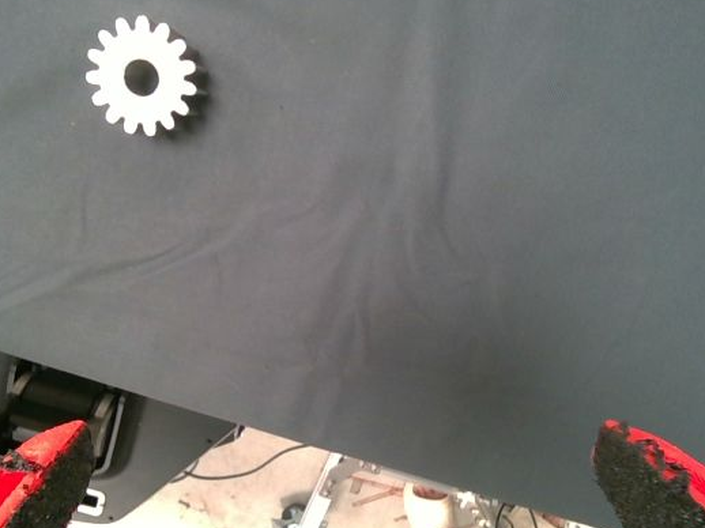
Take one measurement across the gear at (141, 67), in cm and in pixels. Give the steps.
Real size: about 4.9 cm
Endpoints: (141, 15), (141, 124)
Apparent size = 124 - 15 = 109 px
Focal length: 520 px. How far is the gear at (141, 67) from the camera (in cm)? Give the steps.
Distance from the camera = focal length * real size / apparent size = 520 * 4.9 / 109 = 23.4 cm
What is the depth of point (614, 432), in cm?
9.0
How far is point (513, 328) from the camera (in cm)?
31.6
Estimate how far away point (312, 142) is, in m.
0.281
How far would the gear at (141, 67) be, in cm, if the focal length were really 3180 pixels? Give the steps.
Distance from the camera = focal length * real size / apparent size = 3180 * 4.9 / 109 = 143.0 cm
